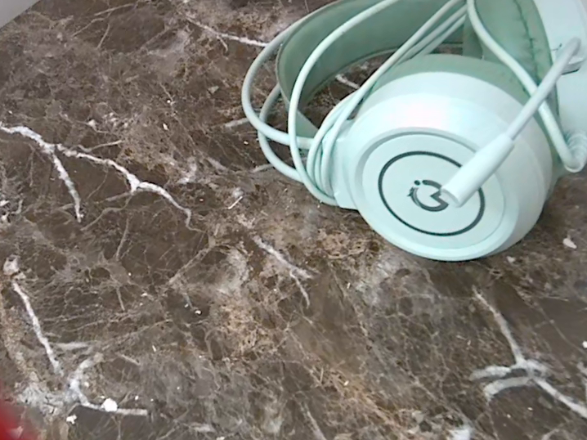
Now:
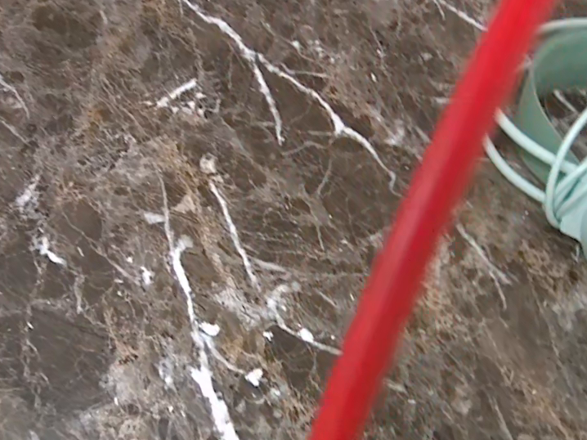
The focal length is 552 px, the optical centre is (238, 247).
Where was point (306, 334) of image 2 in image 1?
[110, 404]
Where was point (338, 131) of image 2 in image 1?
[134, 188]
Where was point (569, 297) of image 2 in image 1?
[372, 270]
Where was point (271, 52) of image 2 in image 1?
[69, 138]
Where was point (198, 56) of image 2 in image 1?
[1, 167]
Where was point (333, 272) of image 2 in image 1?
[134, 330]
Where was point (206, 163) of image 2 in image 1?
[9, 265]
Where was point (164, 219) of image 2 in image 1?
out of view
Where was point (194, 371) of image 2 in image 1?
out of view
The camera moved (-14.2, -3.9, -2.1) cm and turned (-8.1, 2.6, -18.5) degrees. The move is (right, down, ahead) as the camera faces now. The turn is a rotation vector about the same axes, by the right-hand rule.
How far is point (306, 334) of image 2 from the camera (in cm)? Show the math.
Same point in image 1: (110, 404)
Lens distortion: small, but non-square pixels can throw off triangulation
Depth ~ 33.2 cm
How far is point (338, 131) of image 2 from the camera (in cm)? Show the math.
Same point in image 1: (134, 188)
Lens distortion: small, but non-square pixels can throw off triangulation
Depth ~ 40.9 cm
